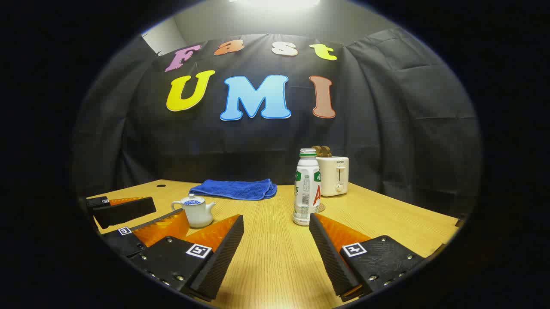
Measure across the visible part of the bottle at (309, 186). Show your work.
Physical size ≈ 5.5 cm
Opposite edges: (295, 186), (320, 187)
Apparent size = √((320 - 295)² + (187 - 186)²) = 25 px
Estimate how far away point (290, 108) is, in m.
0.650
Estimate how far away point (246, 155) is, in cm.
64.8
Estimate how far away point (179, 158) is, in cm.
61.6
